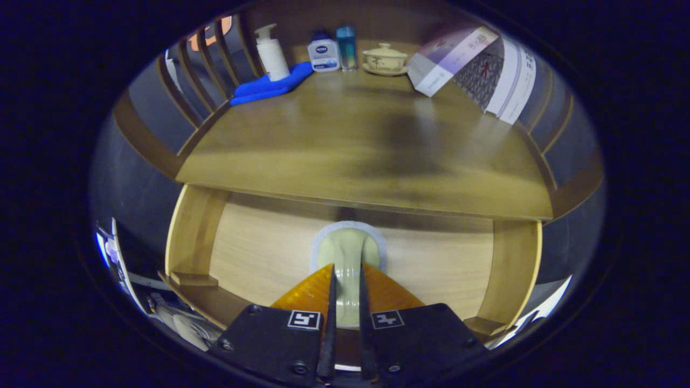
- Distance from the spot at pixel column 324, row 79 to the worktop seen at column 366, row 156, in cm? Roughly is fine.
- roughly 25 centimeters
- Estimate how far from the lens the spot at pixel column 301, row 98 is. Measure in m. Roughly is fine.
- Roughly 0.21 meters from the viewpoint.
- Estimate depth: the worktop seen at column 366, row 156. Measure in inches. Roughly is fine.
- That's 6 inches.
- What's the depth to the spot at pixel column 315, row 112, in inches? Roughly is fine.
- The camera is 7 inches from the spot at pixel column 315, row 112.
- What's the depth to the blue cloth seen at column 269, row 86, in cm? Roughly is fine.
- Depth: 22 centimeters.
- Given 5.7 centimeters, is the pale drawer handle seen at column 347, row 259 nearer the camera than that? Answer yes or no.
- no
